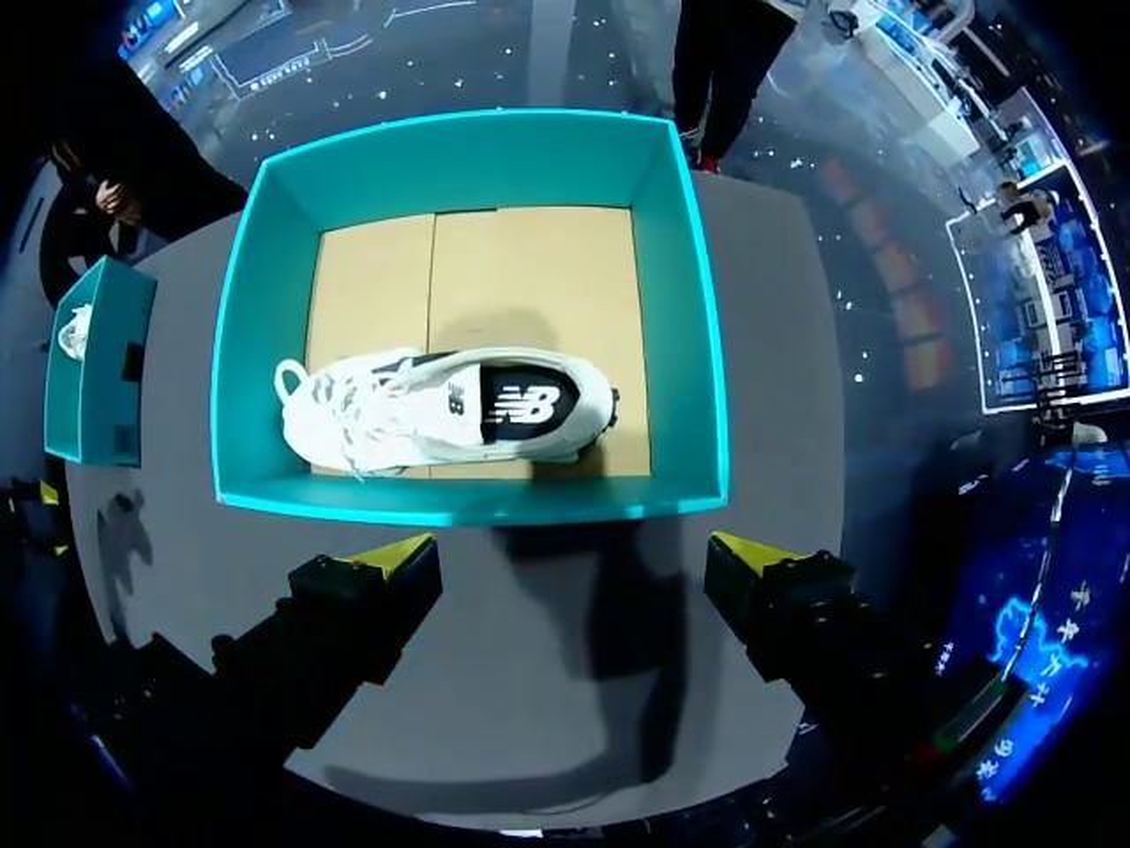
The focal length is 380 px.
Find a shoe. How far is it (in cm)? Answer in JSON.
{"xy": [394, 410], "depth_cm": 24.0}
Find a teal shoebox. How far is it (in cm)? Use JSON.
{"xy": [523, 158], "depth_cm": 27.8}
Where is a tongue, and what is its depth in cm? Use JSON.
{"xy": [452, 407], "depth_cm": 24.0}
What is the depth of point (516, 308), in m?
0.35
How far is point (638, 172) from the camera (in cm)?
30.5
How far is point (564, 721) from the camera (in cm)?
32.3
